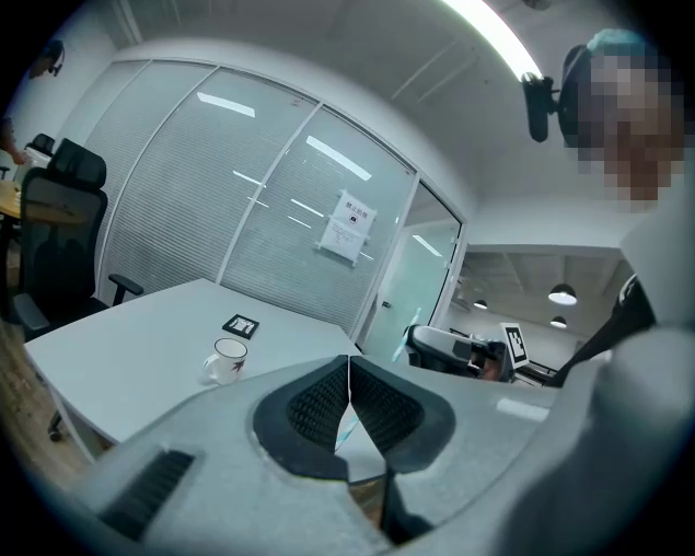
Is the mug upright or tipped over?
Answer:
Upright
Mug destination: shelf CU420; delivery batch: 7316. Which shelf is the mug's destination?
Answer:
The mug should go to shelf CU420.
What distance separates the spot at pixel (432, 316) from the camera?
Answer:
About 179.6 cm.
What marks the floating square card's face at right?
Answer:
A black and white blocky pattern
Depth check: which is nearer the camera, the cup located at (224, 361) or the spot at pixel (308, 135)?
Answer:
The cup located at (224, 361).
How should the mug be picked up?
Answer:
Gently by its handle, keeping it level
